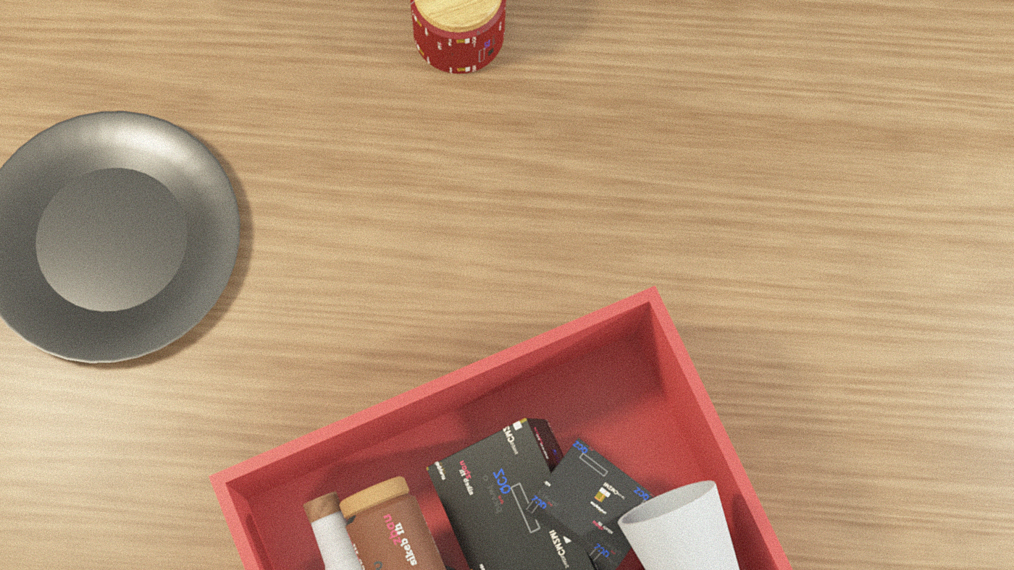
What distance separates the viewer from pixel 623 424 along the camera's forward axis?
1322mm

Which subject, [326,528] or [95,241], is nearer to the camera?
[326,528]

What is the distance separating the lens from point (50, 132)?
136.6 centimetres

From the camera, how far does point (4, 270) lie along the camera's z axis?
1336 mm

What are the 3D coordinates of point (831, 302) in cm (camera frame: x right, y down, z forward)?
(30.0, 1.6, 135.8)

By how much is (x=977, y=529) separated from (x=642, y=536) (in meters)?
0.351

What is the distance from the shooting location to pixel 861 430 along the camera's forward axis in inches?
52.28

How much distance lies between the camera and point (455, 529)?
1.235m

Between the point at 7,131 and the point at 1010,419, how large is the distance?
38.10 inches

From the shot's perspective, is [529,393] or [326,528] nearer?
[326,528]

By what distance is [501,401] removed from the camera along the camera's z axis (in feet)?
4.346

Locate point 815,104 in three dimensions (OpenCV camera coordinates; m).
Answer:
(0.296, -0.174, 1.410)

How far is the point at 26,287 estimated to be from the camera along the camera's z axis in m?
1.336

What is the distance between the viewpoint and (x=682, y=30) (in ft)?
4.682

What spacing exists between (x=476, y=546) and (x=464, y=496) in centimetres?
4.3

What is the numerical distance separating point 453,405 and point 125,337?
0.304 m

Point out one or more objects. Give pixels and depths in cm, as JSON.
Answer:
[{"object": "plate", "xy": [113, 236], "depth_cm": 135.6}]
